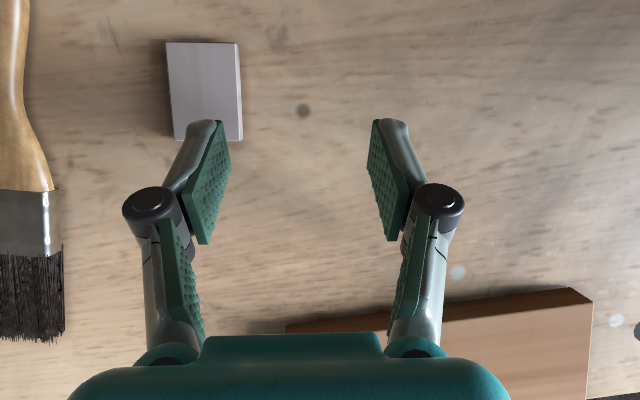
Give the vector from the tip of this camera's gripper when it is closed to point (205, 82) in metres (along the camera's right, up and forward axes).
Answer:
(-0.051, 0.046, 0.044)

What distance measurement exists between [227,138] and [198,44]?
0.159 feet

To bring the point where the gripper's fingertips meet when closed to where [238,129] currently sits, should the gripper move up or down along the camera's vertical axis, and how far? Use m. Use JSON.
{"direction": "up", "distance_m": 0.023}

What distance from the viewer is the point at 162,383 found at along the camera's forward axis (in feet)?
0.171

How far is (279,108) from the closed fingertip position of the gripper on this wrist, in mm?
69

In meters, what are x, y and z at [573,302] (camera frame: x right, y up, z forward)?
(0.155, -0.063, 0.210)

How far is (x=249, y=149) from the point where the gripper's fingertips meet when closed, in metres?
0.071

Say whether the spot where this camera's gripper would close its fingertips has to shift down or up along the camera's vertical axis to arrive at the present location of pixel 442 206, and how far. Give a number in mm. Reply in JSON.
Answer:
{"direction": "down", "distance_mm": 17}

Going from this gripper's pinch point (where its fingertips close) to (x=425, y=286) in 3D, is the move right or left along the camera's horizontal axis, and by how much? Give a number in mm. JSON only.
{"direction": "right", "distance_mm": 33}

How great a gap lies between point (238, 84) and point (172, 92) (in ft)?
0.113

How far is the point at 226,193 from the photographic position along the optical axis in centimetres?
20.3

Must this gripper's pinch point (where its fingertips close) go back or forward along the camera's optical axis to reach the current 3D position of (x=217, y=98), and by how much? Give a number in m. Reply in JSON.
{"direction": "forward", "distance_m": 0.046}

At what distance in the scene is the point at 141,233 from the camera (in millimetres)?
97

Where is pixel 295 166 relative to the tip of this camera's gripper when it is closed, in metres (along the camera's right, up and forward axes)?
(-0.006, 0.004, 0.065)

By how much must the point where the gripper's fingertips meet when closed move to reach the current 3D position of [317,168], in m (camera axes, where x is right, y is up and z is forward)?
(0.007, 0.003, 0.066)

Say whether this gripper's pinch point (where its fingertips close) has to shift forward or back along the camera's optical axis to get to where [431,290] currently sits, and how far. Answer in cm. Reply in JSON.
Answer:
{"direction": "back", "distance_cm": 5.0}

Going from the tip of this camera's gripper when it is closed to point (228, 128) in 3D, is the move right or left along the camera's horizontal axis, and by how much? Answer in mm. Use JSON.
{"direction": "left", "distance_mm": 41}

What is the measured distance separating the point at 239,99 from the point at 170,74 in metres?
0.036

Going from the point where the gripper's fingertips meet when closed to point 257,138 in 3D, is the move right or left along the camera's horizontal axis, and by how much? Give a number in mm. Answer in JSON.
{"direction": "left", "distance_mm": 27}

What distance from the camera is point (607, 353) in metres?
0.241
